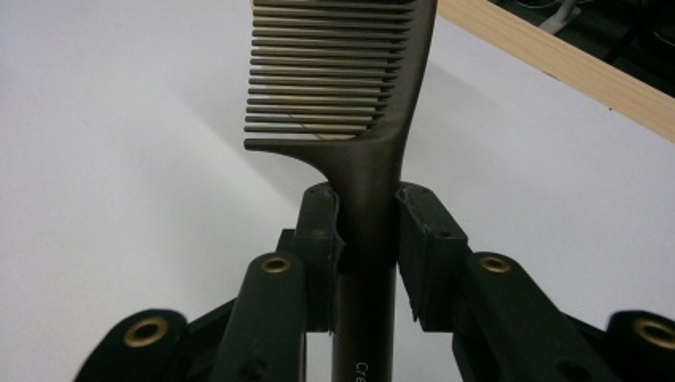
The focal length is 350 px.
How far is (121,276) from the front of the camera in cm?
19.2

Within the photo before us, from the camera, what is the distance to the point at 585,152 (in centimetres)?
25.2

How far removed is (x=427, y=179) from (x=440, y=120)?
5.5 cm

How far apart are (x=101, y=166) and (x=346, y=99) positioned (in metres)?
0.219

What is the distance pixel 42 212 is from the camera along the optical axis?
209 millimetres

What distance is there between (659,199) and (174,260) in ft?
1.051

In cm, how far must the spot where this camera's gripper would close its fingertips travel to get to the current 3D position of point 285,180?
12.5

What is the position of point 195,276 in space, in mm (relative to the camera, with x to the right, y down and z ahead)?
(-80, 48, 195)

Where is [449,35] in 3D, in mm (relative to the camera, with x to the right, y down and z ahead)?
(103, -141, 314)

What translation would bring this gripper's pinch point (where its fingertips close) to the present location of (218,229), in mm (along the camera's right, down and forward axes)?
(-80, 17, 97)

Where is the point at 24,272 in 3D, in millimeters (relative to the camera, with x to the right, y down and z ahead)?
(-173, 46, 190)

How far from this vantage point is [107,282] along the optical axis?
0.190 m

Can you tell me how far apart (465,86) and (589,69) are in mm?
156

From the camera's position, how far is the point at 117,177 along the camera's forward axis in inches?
8.80

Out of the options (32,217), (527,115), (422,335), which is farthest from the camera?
(527,115)

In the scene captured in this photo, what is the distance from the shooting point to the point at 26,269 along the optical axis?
19.1 centimetres

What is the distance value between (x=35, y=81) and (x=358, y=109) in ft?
1.003

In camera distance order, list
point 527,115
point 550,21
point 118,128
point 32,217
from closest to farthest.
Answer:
point 32,217, point 118,128, point 527,115, point 550,21

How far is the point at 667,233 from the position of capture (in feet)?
0.737

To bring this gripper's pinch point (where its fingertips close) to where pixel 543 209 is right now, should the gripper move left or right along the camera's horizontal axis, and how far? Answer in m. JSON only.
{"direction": "right", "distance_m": 0.128}

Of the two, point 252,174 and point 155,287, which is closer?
point 155,287

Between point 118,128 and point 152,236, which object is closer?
point 152,236

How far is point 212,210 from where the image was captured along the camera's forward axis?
0.706 ft

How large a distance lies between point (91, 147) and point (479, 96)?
289 millimetres

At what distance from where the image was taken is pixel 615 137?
0.853ft

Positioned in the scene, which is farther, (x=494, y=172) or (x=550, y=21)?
(x=550, y=21)

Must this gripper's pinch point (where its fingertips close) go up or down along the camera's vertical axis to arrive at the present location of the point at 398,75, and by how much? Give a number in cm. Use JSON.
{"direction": "up", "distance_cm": 3.2}
